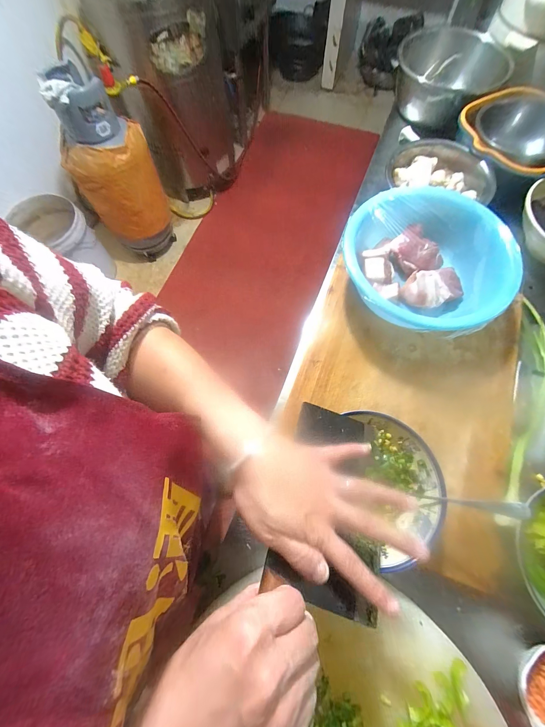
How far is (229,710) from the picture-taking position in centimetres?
15.3

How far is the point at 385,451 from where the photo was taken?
15.42 inches

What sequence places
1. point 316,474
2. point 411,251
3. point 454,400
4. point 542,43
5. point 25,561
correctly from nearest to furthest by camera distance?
point 25,561 → point 316,474 → point 454,400 → point 411,251 → point 542,43

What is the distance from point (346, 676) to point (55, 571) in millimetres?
379

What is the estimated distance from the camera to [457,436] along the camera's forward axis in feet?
1.461

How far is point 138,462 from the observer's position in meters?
0.168

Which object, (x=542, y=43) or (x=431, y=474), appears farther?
(x=542, y=43)

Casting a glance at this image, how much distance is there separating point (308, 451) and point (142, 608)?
0.175 metres

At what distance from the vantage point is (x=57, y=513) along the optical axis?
12.7 cm

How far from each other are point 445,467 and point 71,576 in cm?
47.7

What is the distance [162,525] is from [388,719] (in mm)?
377

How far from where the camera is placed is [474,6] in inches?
26.05

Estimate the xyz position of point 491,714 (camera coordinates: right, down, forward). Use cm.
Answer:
(23.7, 38.0, 30.4)

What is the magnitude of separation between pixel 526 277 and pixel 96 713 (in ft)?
2.779

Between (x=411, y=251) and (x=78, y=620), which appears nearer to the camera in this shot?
(x=78, y=620)

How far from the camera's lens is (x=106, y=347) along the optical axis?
253 millimetres

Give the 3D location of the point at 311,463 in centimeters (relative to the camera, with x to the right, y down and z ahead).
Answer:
(3.8, 9.7, 27.3)

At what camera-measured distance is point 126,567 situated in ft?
0.471

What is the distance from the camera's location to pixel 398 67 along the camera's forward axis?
25.74 inches

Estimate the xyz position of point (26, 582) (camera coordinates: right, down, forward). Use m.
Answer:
(-0.102, 0.091, 0.116)

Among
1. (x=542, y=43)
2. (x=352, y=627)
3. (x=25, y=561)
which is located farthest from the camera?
(x=542, y=43)

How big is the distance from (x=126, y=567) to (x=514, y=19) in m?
1.409

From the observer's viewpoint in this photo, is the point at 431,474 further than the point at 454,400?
No
